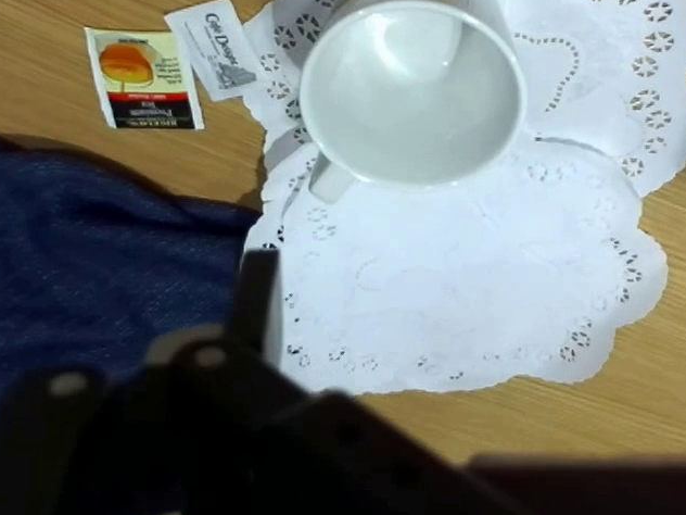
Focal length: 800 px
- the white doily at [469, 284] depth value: 51.4 cm
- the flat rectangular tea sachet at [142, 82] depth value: 44.6 cm
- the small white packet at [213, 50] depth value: 42.7 cm
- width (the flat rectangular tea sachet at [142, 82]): 5.6 cm
